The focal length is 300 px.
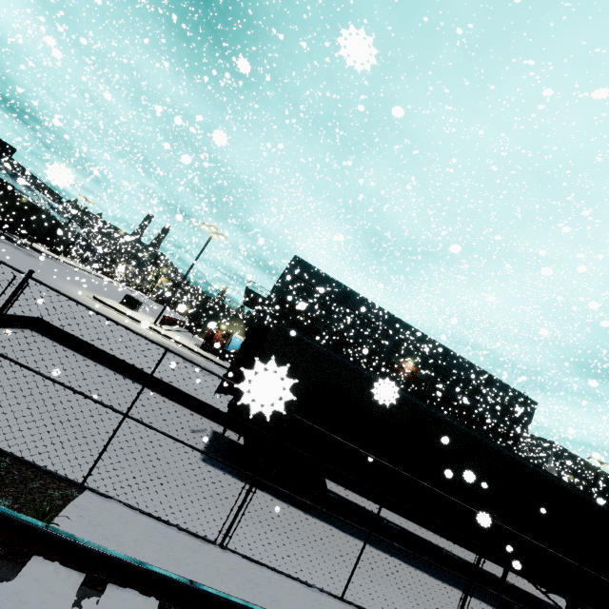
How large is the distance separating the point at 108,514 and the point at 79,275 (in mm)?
42914

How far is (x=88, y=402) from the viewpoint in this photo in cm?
735

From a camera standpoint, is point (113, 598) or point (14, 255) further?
point (14, 255)

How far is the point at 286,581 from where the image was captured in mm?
4301

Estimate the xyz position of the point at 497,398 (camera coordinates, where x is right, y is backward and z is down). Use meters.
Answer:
(27.21, -43.00, 13.24)

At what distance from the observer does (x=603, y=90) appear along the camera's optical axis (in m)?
3.54

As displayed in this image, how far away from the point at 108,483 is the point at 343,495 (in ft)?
28.9

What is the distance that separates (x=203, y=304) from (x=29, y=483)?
41.4 m

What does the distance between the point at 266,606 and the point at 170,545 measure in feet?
4.44

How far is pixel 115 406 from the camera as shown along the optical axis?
791 centimetres

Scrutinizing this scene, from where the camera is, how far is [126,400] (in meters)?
8.68

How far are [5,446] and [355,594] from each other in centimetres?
572

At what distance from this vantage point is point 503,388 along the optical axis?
4341 centimetres

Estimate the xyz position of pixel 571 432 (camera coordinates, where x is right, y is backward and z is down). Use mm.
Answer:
(7964, -9086, 3819)

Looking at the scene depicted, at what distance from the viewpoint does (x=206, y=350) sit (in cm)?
2836

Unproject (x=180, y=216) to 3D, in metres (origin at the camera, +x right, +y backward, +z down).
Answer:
(-2.53, -6.21, -1.80)

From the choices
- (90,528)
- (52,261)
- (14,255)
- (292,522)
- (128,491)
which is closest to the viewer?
(90,528)

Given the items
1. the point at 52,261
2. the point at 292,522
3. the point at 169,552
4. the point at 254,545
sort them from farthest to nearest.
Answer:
1. the point at 52,261
2. the point at 292,522
3. the point at 254,545
4. the point at 169,552

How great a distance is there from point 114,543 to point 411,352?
136ft

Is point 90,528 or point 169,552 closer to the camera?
point 90,528

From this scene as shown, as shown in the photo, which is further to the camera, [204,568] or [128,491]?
[128,491]

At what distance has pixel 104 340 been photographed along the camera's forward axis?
1187 centimetres

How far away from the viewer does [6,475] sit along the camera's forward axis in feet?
11.5
